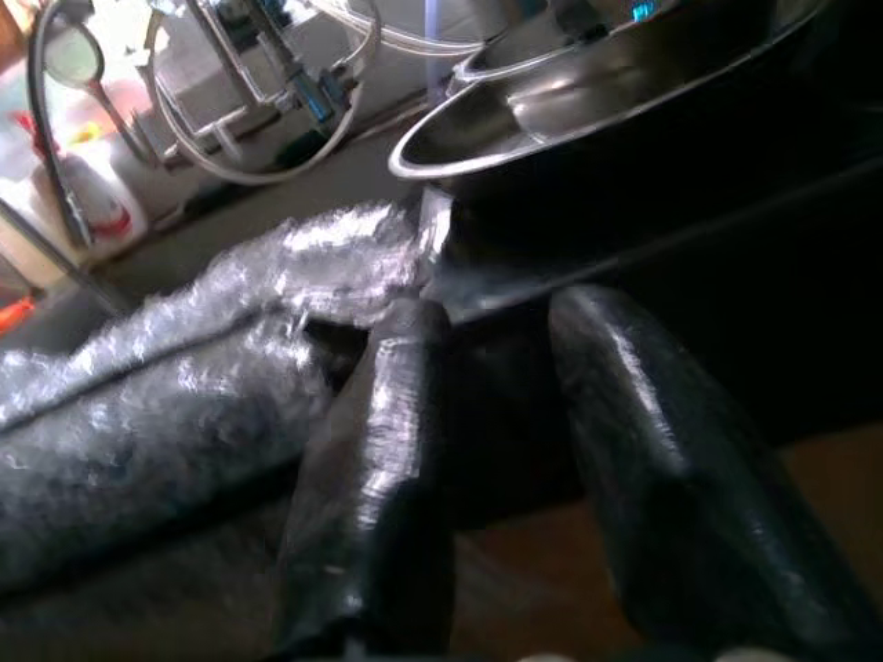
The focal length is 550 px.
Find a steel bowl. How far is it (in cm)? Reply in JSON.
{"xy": [501, 137], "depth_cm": 29.5}
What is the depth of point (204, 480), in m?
0.197
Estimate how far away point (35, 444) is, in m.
0.227
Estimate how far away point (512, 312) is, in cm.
17.3
